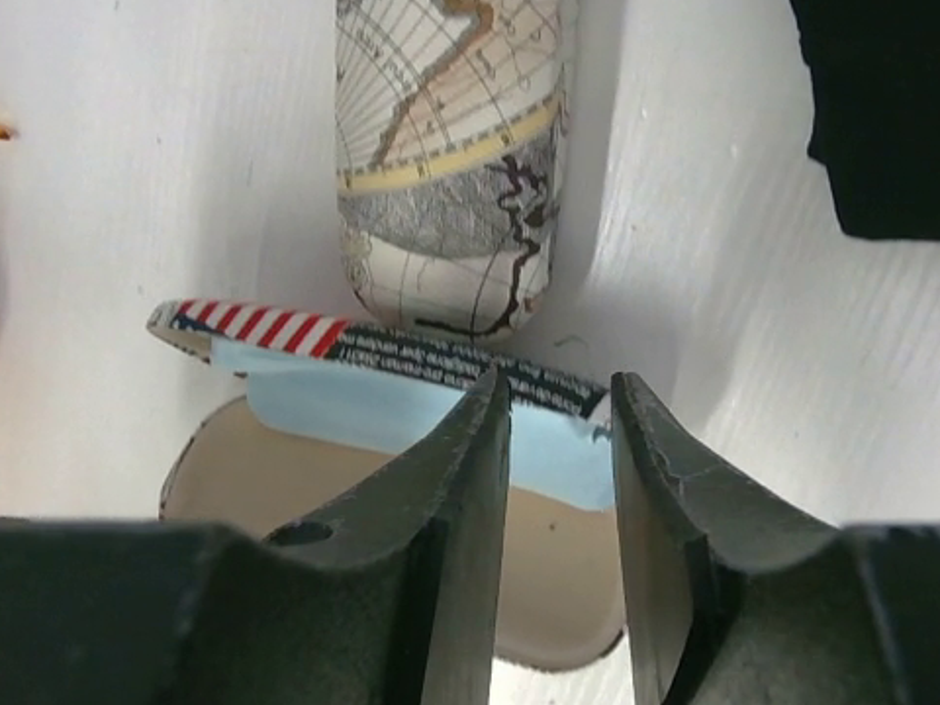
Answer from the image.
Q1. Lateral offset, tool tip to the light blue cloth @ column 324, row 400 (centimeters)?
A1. left by 7.6

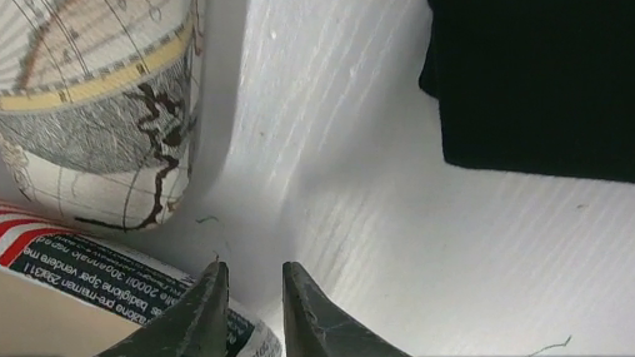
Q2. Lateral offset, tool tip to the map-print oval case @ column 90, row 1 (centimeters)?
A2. left by 4.0

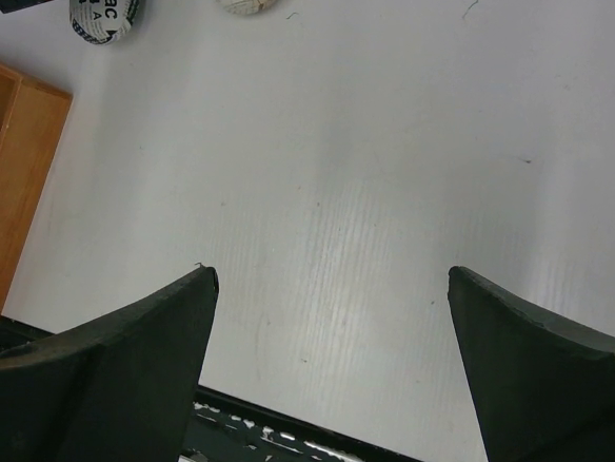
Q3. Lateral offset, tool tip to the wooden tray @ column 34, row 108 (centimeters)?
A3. left by 27.7

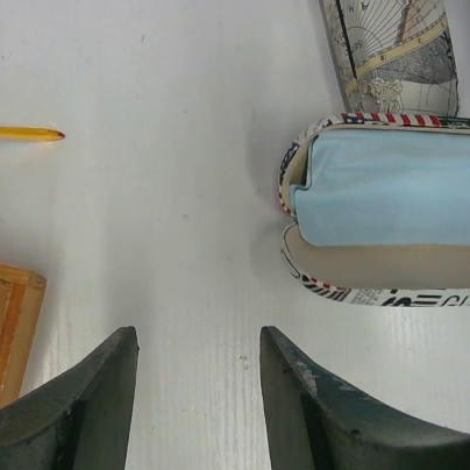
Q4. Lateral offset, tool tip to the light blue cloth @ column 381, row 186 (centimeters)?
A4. right by 10.2

